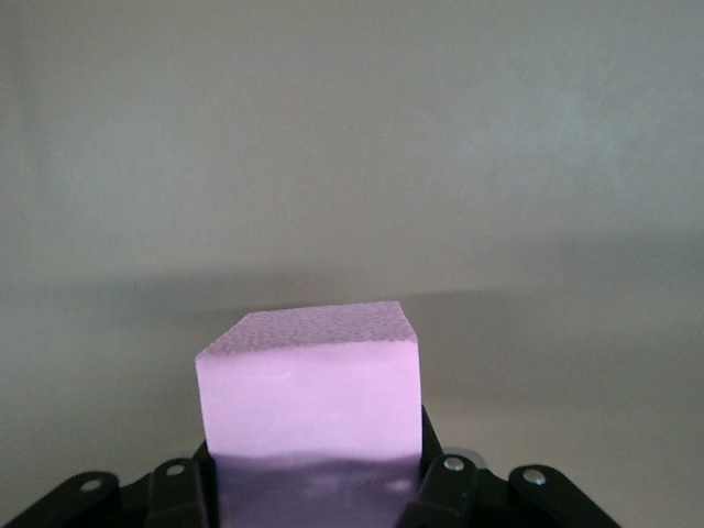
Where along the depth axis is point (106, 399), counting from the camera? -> about 26.9 cm
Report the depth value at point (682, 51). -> about 23.1 cm
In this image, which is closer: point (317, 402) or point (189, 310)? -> point (317, 402)
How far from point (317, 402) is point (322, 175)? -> about 16.2 cm
